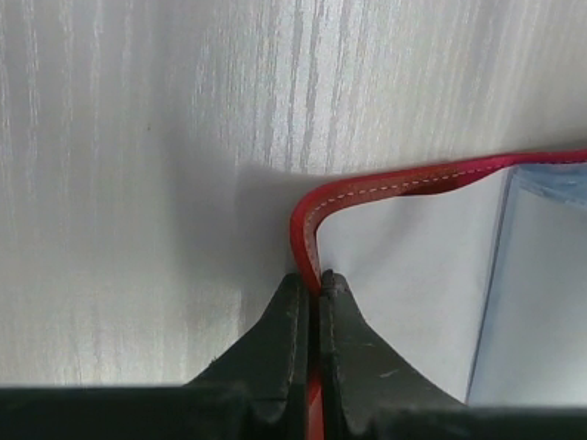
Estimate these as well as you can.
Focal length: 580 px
the point at <333, 392> range from camera: 3.0 in
the point at <42, 139> depth value: 4.4 in
the point at <436, 216> vs the point at <2, 307> closest: the point at <2, 307>
the point at <160, 257> range from camera: 5.2 in
the point at <432, 222> depth from viewpoint: 6.0 in
the point at <114, 129> depth estimate: 4.5 in
